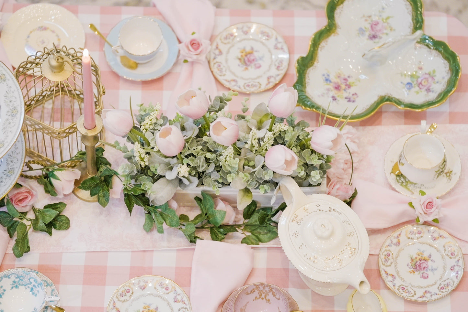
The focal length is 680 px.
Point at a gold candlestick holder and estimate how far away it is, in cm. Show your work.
Pixel: (91, 157)
Edges: (84, 200), (95, 115)
Apparent size = √((95 − 84)² + (200 − 115)²) = 86 px
Real size ≈ 15.9 cm
Depth = focal length × real size / apparent size = 680 × 15.9 / 86 = 125.7 cm
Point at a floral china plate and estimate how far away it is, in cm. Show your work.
Pixel: (420, 262)
Edges: (378, 255), (462, 271)
Apparent size = √((462 − 378)² + (271 − 255)²) = 86 px
Real size ≈ 16.4 cm
Depth = focal length × real size / apparent size = 680 × 16.4 / 86 = 129.7 cm
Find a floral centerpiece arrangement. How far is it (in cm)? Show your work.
Pixel: (217, 157)
Edges: (119, 166), (344, 142)
Apparent size = √((344 − 119)² + (166 − 142)²) = 226 px
Real size ≈ 39.7 cm
Depth = focal length × real size / apparent size = 680 × 39.7 / 226 = 119.5 cm
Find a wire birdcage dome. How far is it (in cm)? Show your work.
Pixel: (54, 102)
Edges: (50, 164), (59, 48)
Apparent size = √((59 − 50)² + (164 − 48)²) = 116 px
Real size ≈ 23.4 cm
Depth = focal length × real size / apparent size = 680 × 23.4 / 116 = 137.2 cm
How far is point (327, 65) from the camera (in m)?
1.422
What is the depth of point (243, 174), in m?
1.167
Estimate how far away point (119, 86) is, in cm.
143.0
